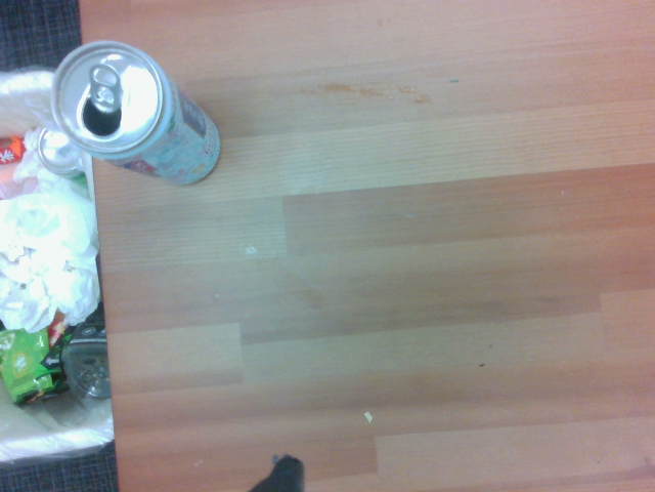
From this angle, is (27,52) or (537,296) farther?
(27,52)

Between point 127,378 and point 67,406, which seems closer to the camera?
point 127,378

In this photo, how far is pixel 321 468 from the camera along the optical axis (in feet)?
1.427

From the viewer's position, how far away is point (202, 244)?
0.440 m

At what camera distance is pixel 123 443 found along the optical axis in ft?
1.438

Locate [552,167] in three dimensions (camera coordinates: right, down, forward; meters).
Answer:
(0.156, -0.050, 0.437)

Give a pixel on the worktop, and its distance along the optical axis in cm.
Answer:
(409, 288), 43.7 cm

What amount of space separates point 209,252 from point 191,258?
13 millimetres

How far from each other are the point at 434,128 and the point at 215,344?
0.217 m

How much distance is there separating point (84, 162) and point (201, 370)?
215 mm

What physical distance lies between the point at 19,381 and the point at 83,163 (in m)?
0.225

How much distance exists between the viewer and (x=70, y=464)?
1.100 meters

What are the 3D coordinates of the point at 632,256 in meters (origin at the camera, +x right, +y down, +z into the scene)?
(0.211, 0.012, 0.435)

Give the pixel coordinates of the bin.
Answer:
(52,447)

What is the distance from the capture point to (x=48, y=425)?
528 mm

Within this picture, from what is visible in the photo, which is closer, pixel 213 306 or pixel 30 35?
pixel 213 306

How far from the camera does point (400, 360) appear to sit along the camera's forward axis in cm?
43.6

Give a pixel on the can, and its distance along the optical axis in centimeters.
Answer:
(131, 111), 29.9 centimeters

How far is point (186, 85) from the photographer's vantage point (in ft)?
1.448

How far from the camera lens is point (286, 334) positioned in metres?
0.438
